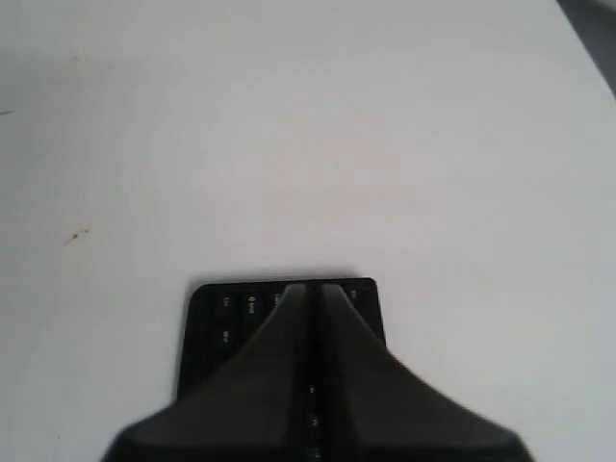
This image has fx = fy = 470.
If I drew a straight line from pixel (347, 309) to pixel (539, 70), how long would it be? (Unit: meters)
0.518
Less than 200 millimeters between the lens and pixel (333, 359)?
yes
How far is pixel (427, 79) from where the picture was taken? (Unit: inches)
19.8
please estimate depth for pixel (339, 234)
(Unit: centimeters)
40.3
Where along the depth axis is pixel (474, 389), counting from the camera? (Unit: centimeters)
35.0
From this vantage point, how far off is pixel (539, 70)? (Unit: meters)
0.523
